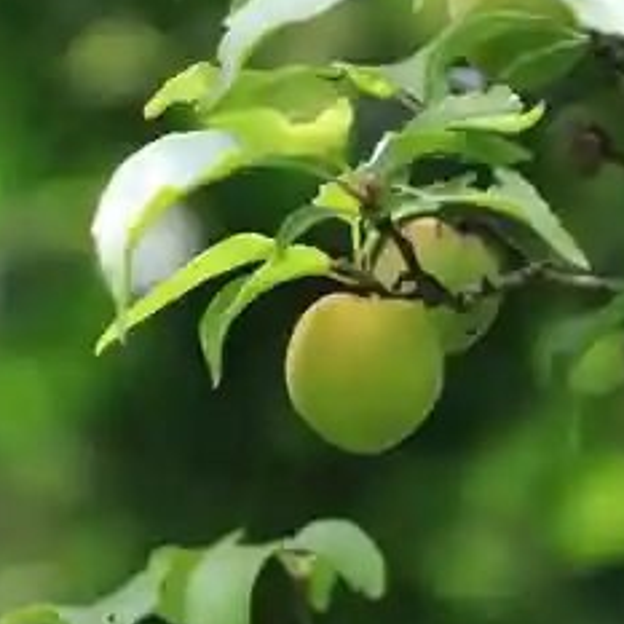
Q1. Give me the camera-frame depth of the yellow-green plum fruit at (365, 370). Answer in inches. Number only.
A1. 25.5

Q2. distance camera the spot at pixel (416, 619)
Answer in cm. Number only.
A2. 101.8

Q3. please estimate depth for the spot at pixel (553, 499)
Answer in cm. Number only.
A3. 103.9

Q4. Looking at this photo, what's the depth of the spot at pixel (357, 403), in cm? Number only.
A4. 65.5

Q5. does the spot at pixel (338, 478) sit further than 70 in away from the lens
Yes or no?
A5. no

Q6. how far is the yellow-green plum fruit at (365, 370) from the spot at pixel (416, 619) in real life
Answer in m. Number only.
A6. 0.382

